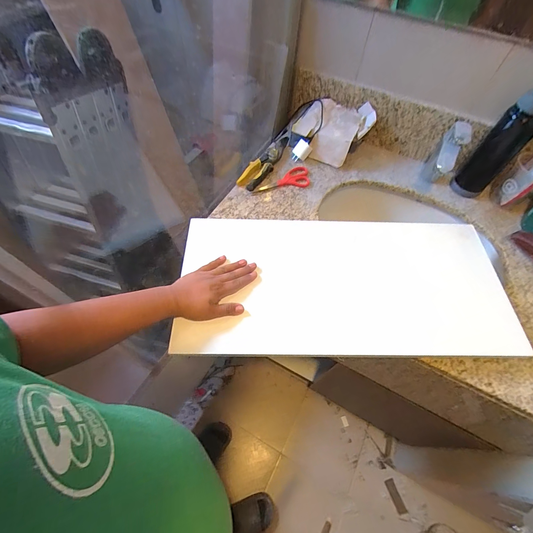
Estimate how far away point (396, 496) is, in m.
1.107
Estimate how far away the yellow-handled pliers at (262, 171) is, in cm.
76.3
